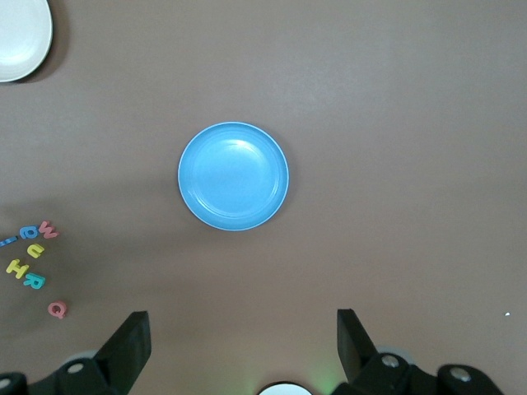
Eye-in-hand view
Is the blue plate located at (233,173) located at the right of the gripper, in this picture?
Nope
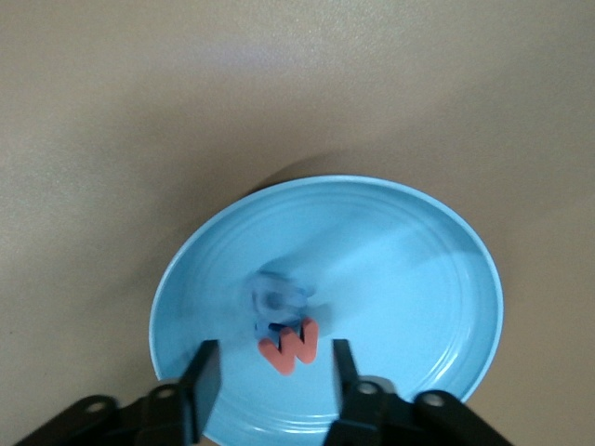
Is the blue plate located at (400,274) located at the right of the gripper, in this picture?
Yep
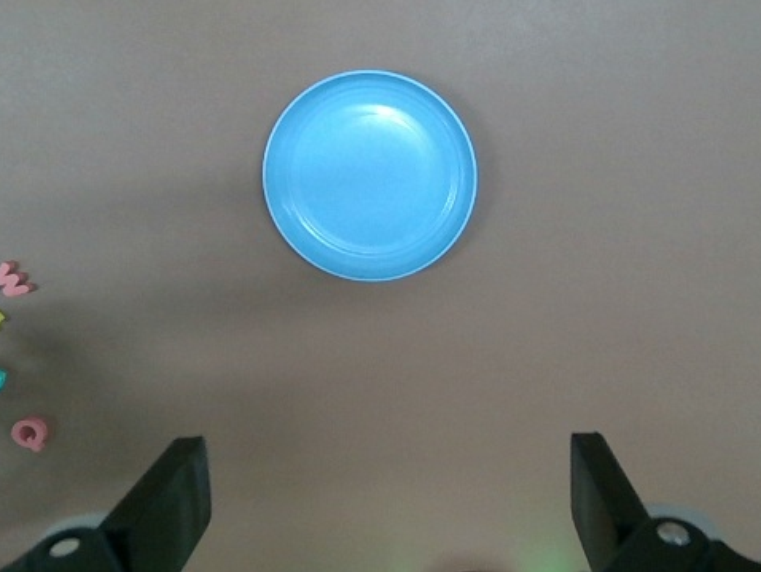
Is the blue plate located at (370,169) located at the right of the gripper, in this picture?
Nope
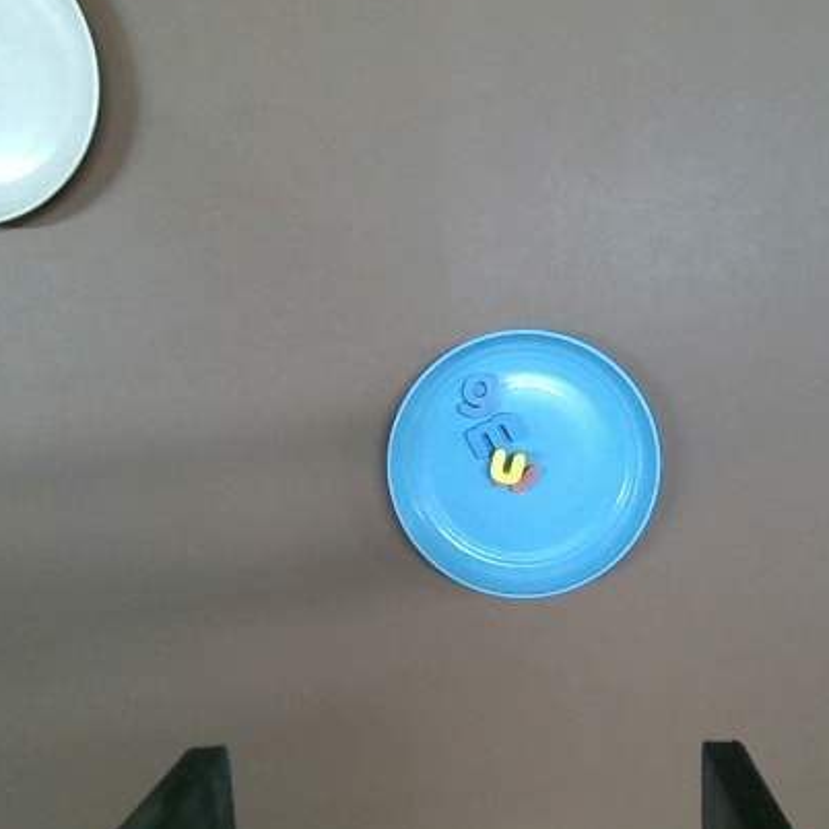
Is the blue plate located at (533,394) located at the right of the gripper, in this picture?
Yep
